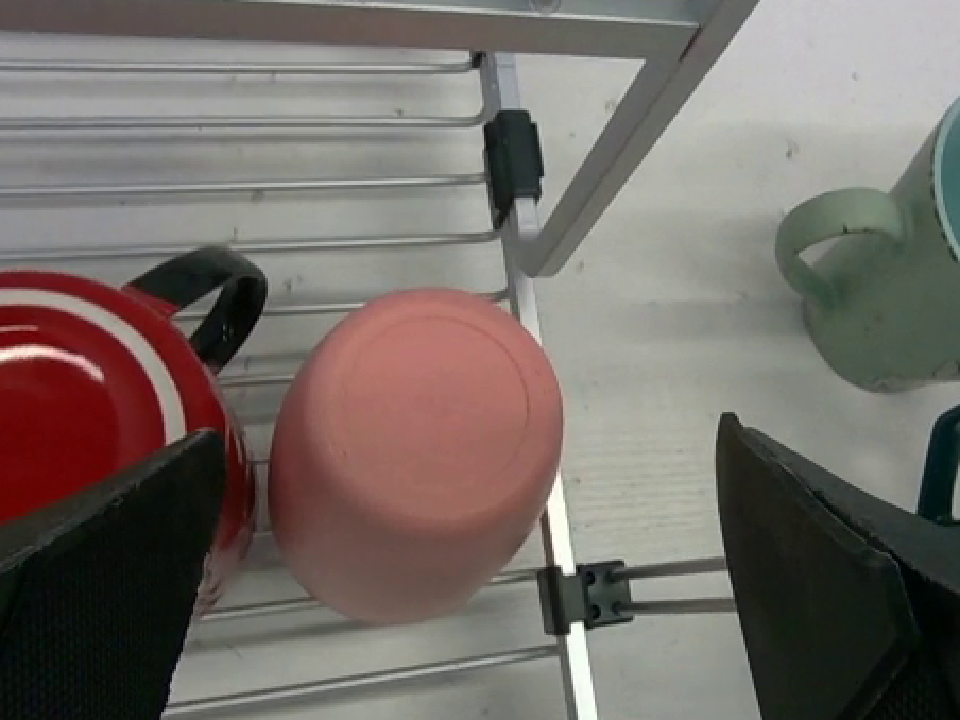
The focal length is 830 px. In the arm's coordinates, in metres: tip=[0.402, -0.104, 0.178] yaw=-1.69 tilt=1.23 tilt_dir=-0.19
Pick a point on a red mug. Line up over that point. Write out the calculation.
Red mug: pixel (3, 398)
Going straight down, the gripper lands at: (458, 502)
Gap right in the picture ≈ -0.090 m
Gap up in the picture ≈ 0.020 m
Picture right, in the arm's axes = (cos(yaw), sin(yaw)) = (cos(-1.69), sin(-1.69)) = (-0.119, -0.993)
Picture up, in the arm's axes = (-sin(yaw), cos(yaw)) = (0.993, -0.119)
Move = gap right × picture right + gap up × picture up = -0.090 × (-0.119, -0.993) + 0.020 × (0.993, -0.119) = (0.031, 0.087) m
Target = tip + move = (0.402, -0.104) + (0.031, 0.087) = (0.433, -0.017) m
Length of the move = √(0.031² + 0.087²) = 0.092 m
Lined up already (within 0.02 m)? 0.092 ≥ 0.02, so no
